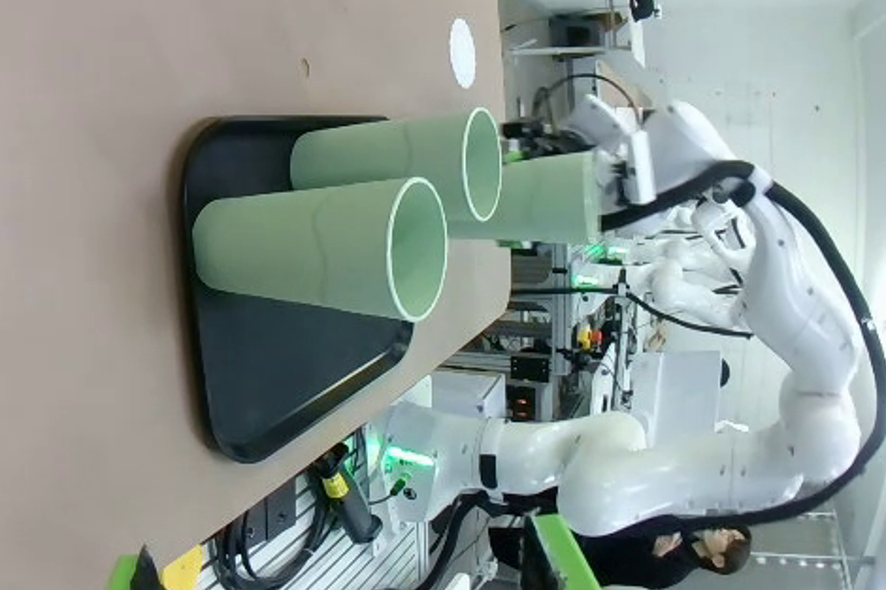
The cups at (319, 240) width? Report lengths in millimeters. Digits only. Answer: 72
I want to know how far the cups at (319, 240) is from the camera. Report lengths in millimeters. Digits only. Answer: 400
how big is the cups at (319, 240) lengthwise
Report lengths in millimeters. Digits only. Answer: 171
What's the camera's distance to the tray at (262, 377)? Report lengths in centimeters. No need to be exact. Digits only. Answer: 54
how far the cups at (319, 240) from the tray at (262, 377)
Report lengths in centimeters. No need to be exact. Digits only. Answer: 18
